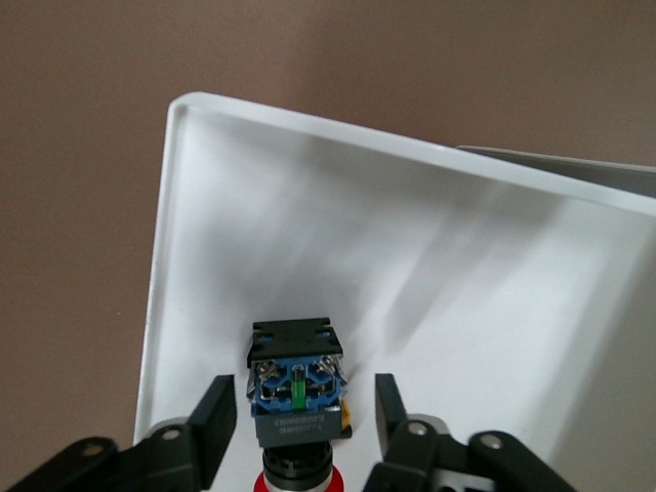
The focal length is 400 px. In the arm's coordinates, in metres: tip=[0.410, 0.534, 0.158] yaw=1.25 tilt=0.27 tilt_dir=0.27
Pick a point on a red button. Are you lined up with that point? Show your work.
Red button: at (296, 411)
Spot straight below the gripper: (304, 391)
Offset right in the image ≈ -0.004 m
Offset up in the image ≈ 0.004 m
Image right, in the arm's axes = (cos(yaw), sin(yaw)) = (cos(1.25), sin(1.25)) = (0.315, 0.949)
Image up, in the arm's axes = (-sin(yaw), cos(yaw)) = (-0.949, 0.315)
Move = offset right × image right + offset up × image up = -0.004 × (0.315, 0.949) + 0.004 × (-0.949, 0.315) = (-0.005, -0.003) m
Goal = tip + move = (0.410, 0.534) + (-0.005, -0.003) = (0.405, 0.531) m
Distance to move = √((-0.005)² + (-0.003)²) = 0.006 m
Lined up (within 0.02 m)? 0.006 < 0.02, so yes
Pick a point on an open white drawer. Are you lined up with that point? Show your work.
Open white drawer: at (306, 235)
Spot straight below the gripper: (304, 391)
Offset right in the image ≈ 0.006 m
Offset up in the image ≈ 0.062 m
Image right, in the arm's axes = (cos(yaw), sin(yaw)) = (cos(1.25), sin(1.25)) = (0.315, 0.949)
Image up, in the arm's axes = (-sin(yaw), cos(yaw)) = (-0.949, 0.315)
Move = offset right × image right + offset up × image up = 0.006 × (0.315, 0.949) + 0.062 × (-0.949, 0.315) = (-0.057, 0.025) m
Goal = tip + move = (0.410, 0.534) + (-0.057, 0.025) = (0.353, 0.559) m
Distance to move = √((-0.057)² + 0.025²) = 0.062 m
Lined up (within 0.02 m)? 0.062 ≥ 0.02, so no
